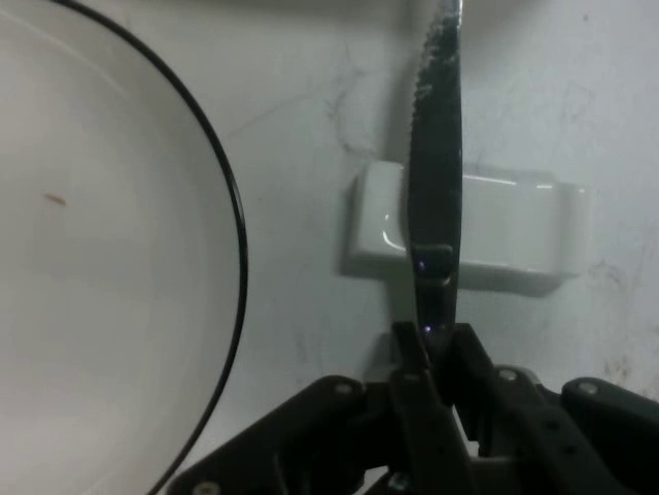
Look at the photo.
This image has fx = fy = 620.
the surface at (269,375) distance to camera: 20 centimeters.
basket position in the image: Not in frame.
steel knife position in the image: (436,156)
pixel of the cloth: Not in frame.
